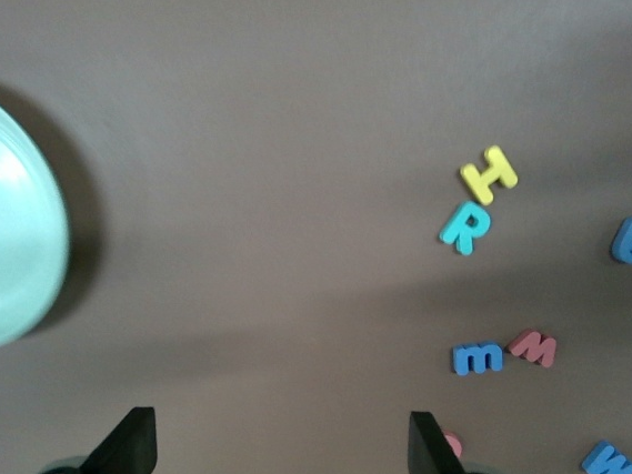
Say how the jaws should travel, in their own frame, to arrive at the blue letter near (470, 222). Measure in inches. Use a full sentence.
Go 5.1 inches to the right, 3.3 inches up and 6.4 inches forward.

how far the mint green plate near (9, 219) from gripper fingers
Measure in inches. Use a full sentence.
The fingertips are 10.9 inches from the mint green plate near (9, 219).

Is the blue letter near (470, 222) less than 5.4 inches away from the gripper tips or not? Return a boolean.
False

